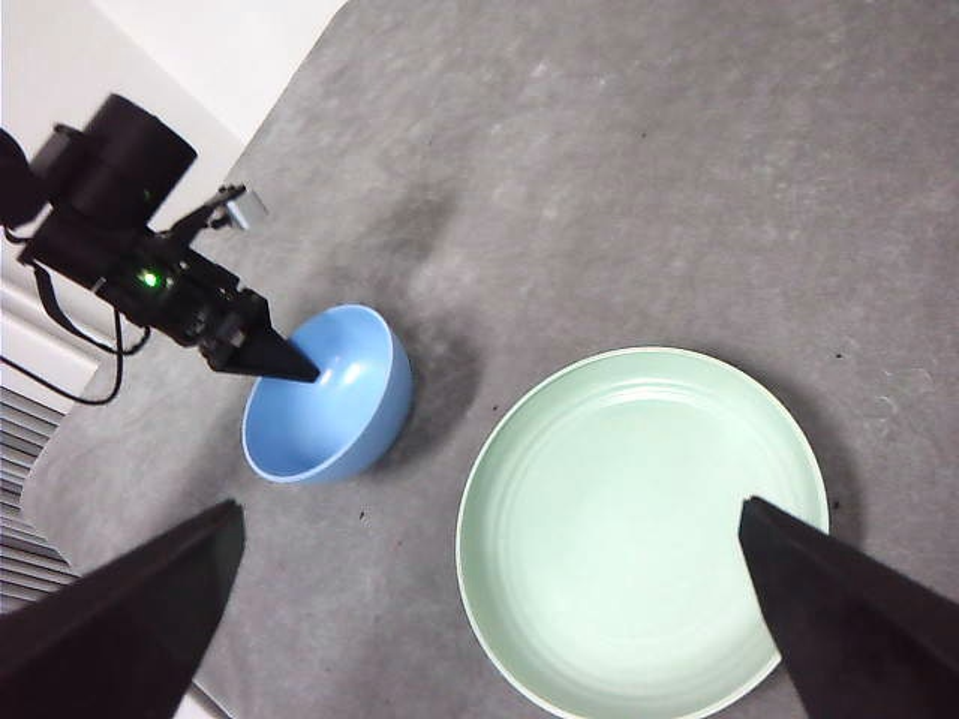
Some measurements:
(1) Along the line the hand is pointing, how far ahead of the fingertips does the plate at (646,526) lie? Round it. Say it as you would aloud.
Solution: twenty centimetres
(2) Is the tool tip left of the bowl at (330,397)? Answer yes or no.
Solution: no
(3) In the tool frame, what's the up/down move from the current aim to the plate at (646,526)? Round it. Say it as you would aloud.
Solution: down fourteen centimetres
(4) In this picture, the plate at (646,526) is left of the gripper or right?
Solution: right
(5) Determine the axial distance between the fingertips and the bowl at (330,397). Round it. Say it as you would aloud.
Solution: thirty-seven centimetres
